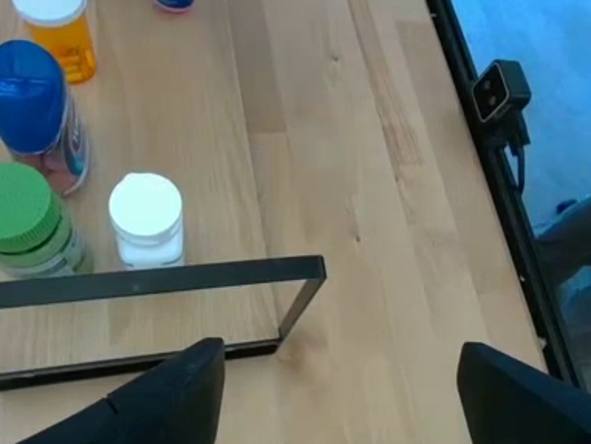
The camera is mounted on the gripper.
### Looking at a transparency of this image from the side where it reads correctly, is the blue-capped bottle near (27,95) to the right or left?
Left.

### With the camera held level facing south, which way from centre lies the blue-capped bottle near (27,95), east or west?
East.

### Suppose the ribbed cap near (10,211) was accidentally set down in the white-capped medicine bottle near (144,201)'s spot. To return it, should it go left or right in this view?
Left.

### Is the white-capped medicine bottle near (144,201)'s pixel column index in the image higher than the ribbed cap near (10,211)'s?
Yes.

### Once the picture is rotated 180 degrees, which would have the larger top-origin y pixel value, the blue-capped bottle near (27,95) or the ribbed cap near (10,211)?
The blue-capped bottle.

